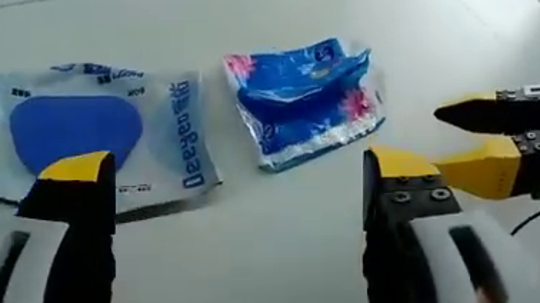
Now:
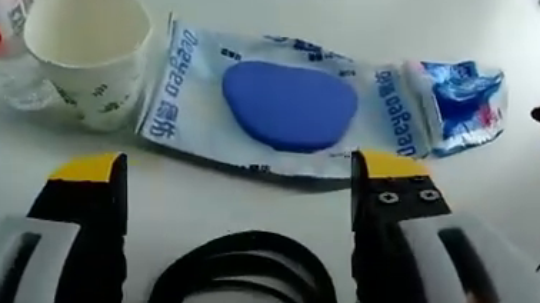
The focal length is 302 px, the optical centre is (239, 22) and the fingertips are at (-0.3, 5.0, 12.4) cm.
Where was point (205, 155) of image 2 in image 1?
out of view
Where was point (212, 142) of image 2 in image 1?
[1, 179]
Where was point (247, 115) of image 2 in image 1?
[26, 152]
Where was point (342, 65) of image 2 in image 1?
[130, 83]
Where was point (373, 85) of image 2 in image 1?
[166, 100]
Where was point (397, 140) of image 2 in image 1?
[186, 167]
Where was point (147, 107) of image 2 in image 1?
out of view
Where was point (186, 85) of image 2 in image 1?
out of view
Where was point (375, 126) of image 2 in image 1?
[161, 151]
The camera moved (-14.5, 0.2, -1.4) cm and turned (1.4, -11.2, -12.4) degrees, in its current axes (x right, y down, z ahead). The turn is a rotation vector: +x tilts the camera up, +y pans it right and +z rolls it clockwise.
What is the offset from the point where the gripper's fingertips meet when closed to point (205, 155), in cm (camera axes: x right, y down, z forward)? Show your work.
Match in image 1: out of view, so can't triangulate
Estimated depth ≈ 17.7 cm
Right of the camera ≈ -2.2 cm
Down from the camera ≈ 8.4 cm
Offset = (right, down, depth) − fingertips = (-2.2, 8.4, 17.7) − (-0.3, 5.0, 12.4) = (-1.9, 3.4, 5.3) cm
Would the fingertips close on that exact spot? no
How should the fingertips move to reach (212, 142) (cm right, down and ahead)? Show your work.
Match in image 1: (1, 179)
Lens distortion: too large to triangulate
Estimated depth ≈ 18.6 cm
Right of the camera ≈ -1.8 cm
Down from the camera ≈ 7.8 cm
Offset = (right, down, depth) − fingertips = (-1.8, 7.8, 18.6) − (-0.3, 5.0, 12.4) = (-1.5, 2.8, 6.2) cm
Would the fingertips close on that exact spot? no
